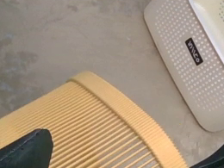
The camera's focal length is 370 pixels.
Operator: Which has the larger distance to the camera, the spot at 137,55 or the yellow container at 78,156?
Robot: the spot at 137,55
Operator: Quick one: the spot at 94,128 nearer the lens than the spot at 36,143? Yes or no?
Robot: no
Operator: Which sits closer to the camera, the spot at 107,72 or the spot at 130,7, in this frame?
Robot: the spot at 107,72
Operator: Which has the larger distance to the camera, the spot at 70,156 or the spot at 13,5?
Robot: the spot at 13,5
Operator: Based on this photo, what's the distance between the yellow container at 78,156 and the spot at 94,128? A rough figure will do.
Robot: 28 millimeters
